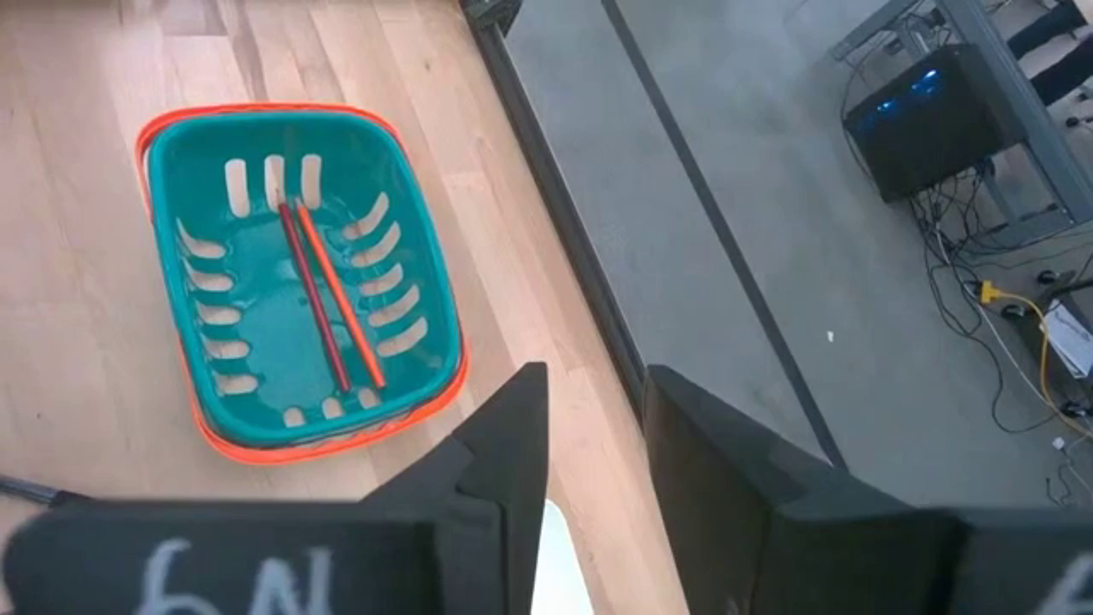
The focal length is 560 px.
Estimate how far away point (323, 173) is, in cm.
44.5
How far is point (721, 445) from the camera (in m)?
0.07
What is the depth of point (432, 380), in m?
0.36
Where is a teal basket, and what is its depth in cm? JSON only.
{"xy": [245, 161], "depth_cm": 39.8}
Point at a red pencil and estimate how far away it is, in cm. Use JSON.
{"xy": [282, 210], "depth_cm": 44.5}
